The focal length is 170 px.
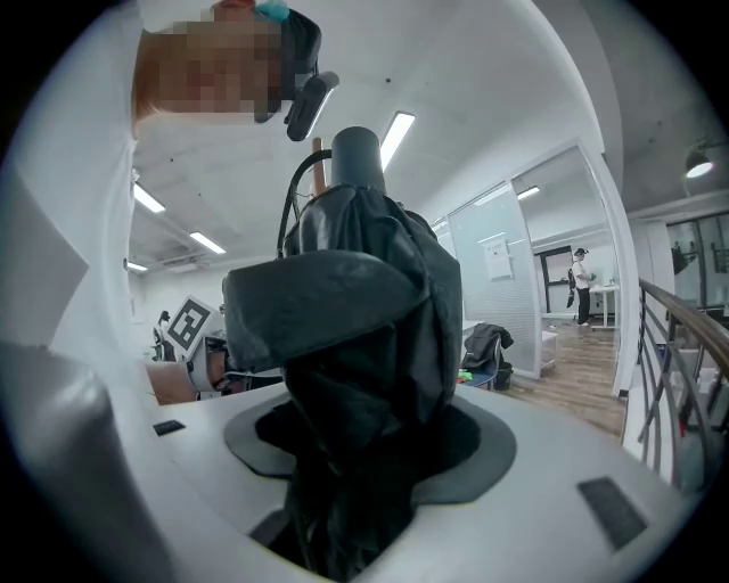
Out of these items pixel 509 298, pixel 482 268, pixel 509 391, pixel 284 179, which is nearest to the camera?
pixel 509 391

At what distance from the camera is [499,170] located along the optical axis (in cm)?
171.7

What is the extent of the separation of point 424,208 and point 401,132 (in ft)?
6.592

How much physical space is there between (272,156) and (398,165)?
232.2 cm

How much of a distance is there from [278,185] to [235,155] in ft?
3.796

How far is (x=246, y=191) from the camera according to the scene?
301.0 centimetres

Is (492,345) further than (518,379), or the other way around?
(518,379)

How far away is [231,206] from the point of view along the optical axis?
322.5cm

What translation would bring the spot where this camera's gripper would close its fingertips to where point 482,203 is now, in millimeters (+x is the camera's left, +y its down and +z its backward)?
(-1690, -1339, -1993)

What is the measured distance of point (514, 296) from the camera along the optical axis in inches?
72.67

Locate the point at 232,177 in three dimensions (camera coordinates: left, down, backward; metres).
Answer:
(2.613, -2.213, -2.481)

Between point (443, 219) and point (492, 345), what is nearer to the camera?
point (492, 345)

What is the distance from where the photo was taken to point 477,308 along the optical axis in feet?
7.928

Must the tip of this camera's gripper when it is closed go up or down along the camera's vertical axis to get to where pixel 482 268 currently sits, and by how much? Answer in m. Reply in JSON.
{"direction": "up", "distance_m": 0.390}

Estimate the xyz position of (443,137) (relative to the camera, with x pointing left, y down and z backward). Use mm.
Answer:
(-1203, -2435, -2061)

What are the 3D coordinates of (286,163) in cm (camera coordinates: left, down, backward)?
(155.0, -244.1, -268.3)

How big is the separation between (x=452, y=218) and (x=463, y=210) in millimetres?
253

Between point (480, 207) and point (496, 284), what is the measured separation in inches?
45.15

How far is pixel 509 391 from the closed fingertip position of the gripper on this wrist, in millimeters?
2455

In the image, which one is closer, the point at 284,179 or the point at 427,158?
the point at 427,158

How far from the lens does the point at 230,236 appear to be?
169.87 inches

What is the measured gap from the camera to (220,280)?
4305mm

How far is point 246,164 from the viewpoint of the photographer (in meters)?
2.354

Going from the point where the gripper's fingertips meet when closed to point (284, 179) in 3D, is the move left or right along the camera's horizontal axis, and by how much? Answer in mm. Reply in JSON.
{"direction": "left", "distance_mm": 1750}

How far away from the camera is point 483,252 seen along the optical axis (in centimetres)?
222.7

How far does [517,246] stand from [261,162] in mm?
4312

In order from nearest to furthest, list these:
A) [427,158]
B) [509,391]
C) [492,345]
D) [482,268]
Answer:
[492,345], [509,391], [482,268], [427,158]
